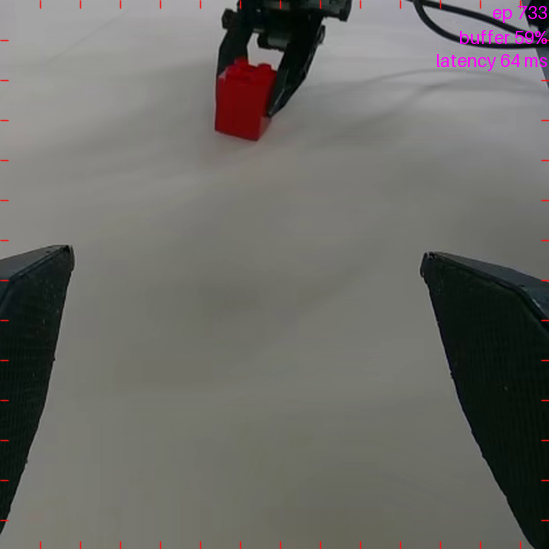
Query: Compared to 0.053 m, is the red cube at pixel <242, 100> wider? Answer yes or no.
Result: no
